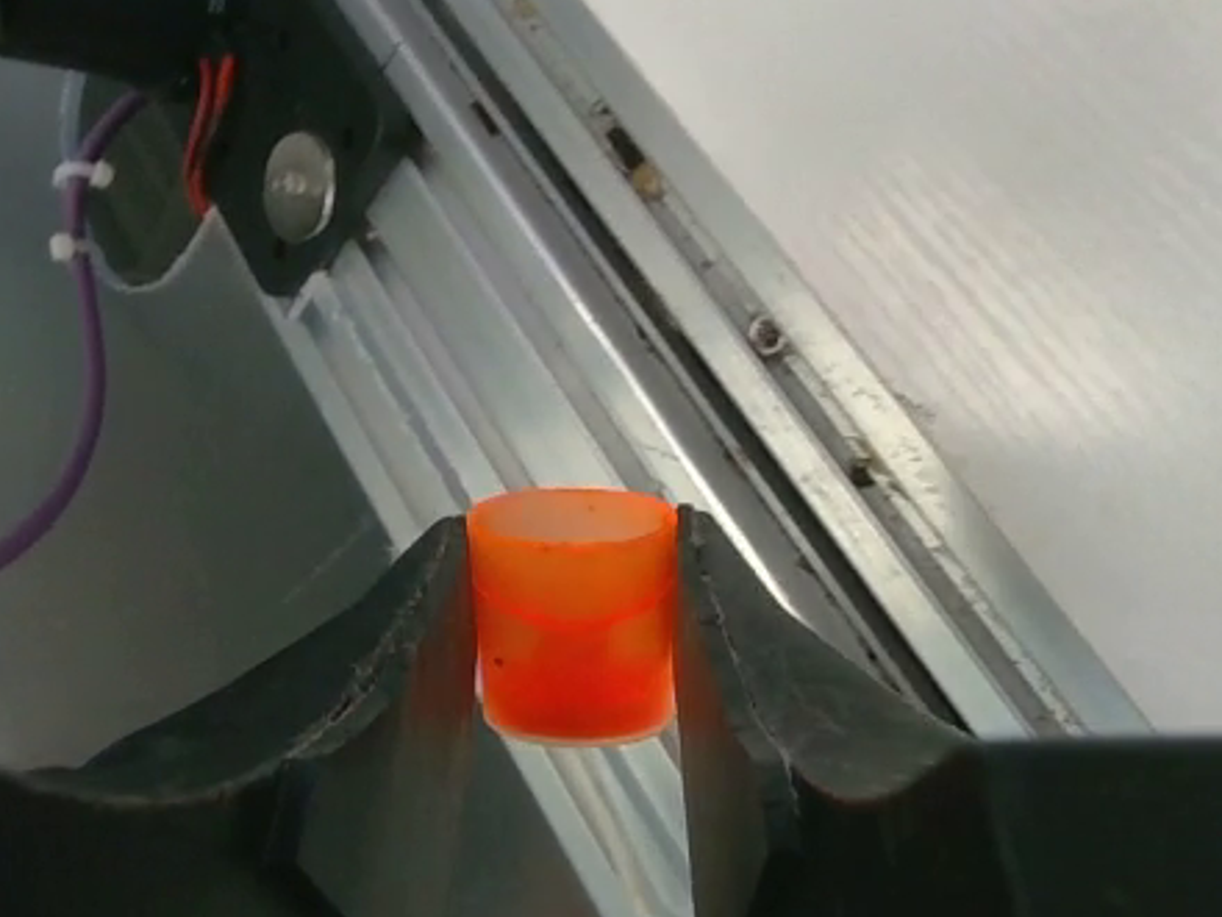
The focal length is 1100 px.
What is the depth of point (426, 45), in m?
0.28
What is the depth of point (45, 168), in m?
0.40
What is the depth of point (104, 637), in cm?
38.5
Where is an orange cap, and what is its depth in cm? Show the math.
Position in the image: (570, 565)
Opposite edges: (572, 490), (572, 743)
Span in pixels = 743 - 490 = 253 px
Real span ≈ 3.2 cm
Distance = focal length · real span / span in pixels = 1100 · 3.2 / 253 = 13.9 cm
